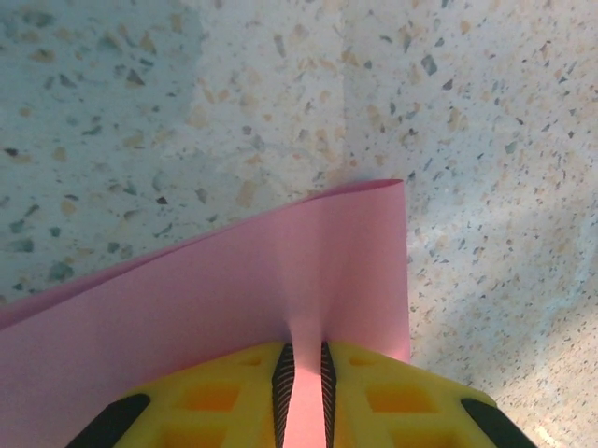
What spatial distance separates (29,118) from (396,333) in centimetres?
9.9

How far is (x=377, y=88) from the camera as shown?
76 mm

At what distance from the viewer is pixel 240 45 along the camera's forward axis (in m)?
0.061

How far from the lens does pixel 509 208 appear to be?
0.111 m

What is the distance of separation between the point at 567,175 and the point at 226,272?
0.115 metres

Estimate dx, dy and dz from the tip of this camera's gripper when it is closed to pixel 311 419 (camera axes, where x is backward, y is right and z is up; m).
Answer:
(-0.012, 0.002, -0.023)

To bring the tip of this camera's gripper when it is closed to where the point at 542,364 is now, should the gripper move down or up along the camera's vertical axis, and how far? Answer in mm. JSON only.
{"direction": "down", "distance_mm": 31}

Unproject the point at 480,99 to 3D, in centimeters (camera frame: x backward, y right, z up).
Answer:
(-8.9, 4.5, 3.1)

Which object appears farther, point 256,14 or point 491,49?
point 491,49

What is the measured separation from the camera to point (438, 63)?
0.263 ft

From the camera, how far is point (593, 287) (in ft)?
0.524

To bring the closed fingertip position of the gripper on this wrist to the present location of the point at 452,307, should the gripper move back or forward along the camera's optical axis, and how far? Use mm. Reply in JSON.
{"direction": "forward", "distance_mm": 24}

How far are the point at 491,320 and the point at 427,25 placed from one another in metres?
0.104

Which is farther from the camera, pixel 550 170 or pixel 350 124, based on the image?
pixel 550 170

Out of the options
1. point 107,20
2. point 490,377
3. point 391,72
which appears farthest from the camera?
point 490,377

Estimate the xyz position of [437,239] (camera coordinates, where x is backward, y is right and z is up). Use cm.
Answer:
(-10.1, 3.9, -0.4)

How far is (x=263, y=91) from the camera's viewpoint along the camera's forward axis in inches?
2.59

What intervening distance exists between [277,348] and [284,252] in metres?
0.022

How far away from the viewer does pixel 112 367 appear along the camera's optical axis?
7.2cm

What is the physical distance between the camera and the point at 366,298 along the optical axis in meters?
0.096

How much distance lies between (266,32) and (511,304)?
0.416 ft

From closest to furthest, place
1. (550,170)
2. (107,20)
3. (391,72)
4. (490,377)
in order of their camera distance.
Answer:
(107,20), (391,72), (550,170), (490,377)

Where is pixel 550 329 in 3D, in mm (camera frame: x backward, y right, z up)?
(-156, 109, -46)

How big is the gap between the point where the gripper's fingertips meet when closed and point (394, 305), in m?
0.029

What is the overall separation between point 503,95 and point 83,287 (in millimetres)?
105

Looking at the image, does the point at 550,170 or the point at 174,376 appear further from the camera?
the point at 550,170

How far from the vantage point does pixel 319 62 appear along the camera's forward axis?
0.068 m
